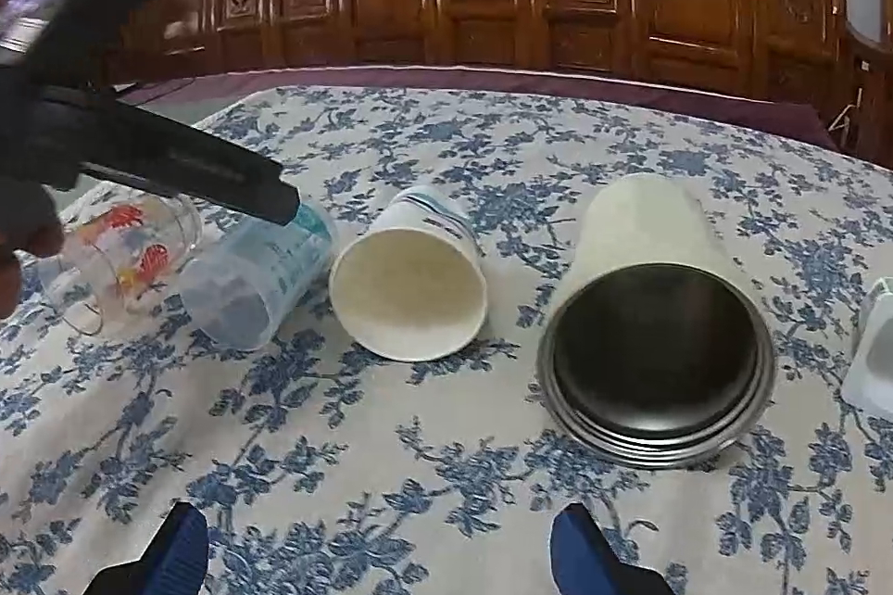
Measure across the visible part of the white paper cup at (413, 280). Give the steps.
Actual size: about 7.0 cm
Endpoints: (365, 232), (472, 339)
Size in pixels = sqrt((472 - 365)^2 + (339 - 232)^2) = 151 px
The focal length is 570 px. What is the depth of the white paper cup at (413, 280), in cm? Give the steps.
Depth = focal length * actual size / size in pixels = 570 * 7.0 / 151 = 26.4 cm
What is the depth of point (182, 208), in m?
0.360
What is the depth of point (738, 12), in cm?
82.7
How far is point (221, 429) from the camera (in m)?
0.259
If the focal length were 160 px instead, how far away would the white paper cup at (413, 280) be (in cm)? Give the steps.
Depth = focal length * actual size / size in pixels = 160 * 7.0 / 151 = 7.4 cm
